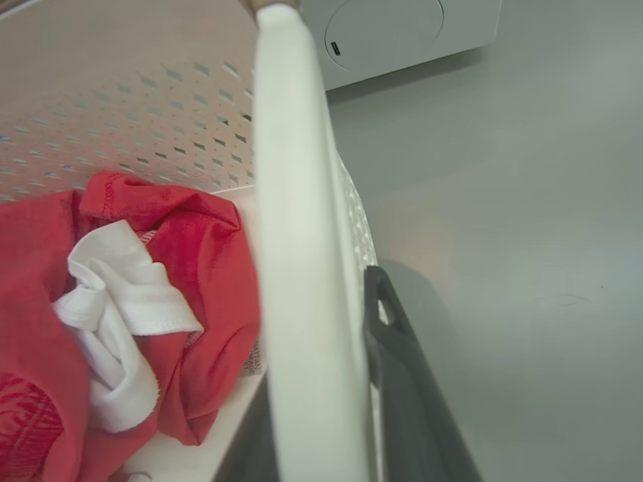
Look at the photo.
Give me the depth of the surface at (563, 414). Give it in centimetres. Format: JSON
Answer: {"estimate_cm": 17.8}
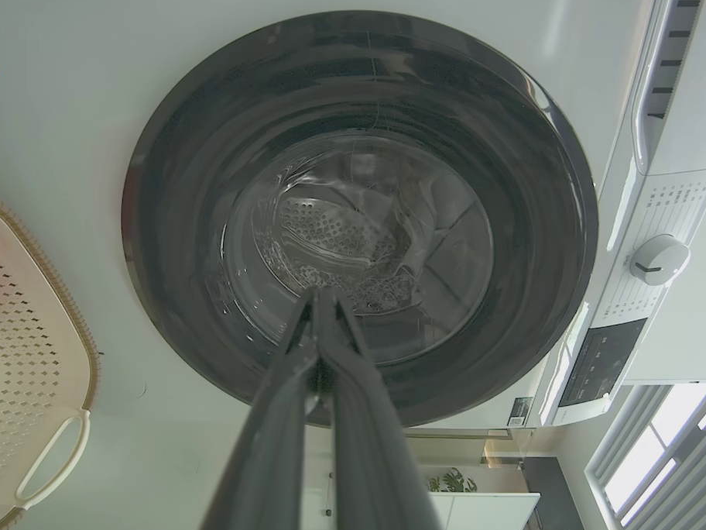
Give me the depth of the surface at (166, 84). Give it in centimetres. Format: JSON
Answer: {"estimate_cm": 32.9}
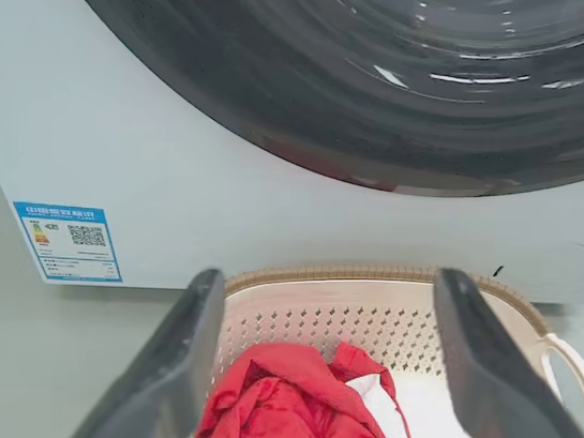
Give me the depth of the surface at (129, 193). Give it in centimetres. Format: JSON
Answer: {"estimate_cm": 42.1}
